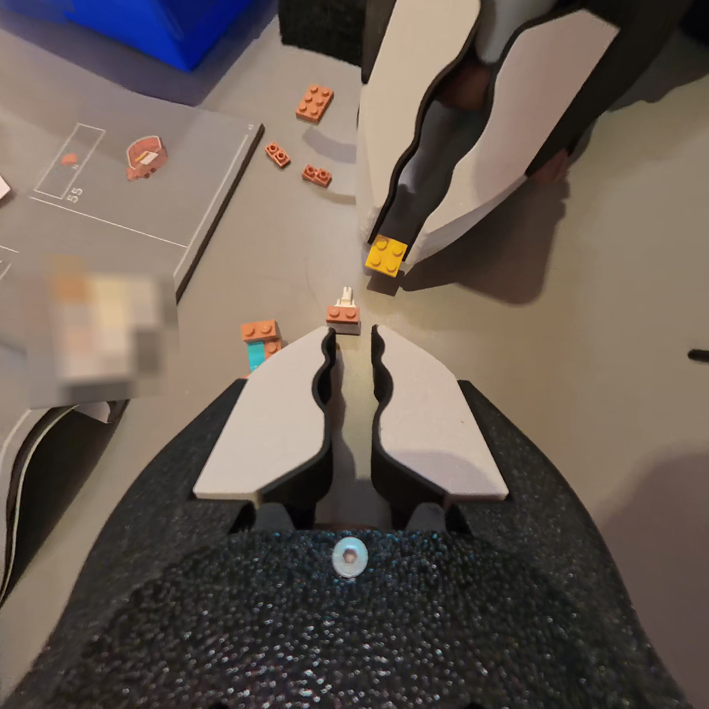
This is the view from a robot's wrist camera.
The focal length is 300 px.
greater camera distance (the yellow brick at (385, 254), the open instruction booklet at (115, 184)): the open instruction booklet
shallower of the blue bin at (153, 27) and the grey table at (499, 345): the grey table
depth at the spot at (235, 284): 6.6 inches
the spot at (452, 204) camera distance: 4.7 inches
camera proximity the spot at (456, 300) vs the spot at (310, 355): the spot at (310, 355)
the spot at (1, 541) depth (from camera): 5.0 inches
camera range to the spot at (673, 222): 6.2 inches
